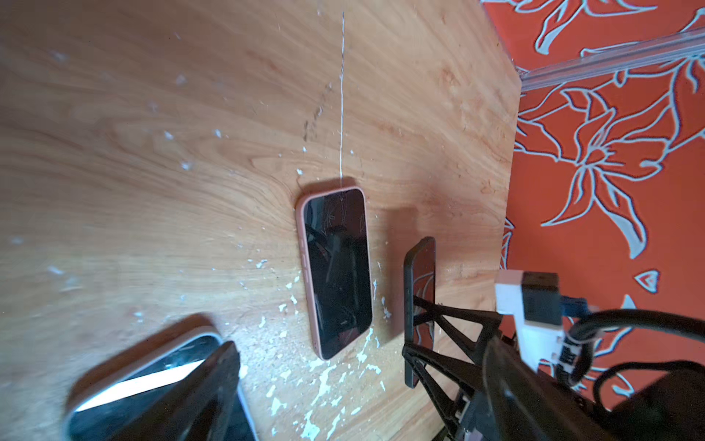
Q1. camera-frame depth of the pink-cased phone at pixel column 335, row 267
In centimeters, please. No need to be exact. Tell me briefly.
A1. Maybe 23 centimeters.

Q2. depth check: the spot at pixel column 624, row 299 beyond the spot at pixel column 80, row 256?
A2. yes

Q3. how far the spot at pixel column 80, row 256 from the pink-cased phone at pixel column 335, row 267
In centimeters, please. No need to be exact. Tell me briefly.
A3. Straight line: 16 centimeters.

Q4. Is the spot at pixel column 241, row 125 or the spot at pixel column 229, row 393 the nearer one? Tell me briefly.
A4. That's the spot at pixel column 229, row 393.

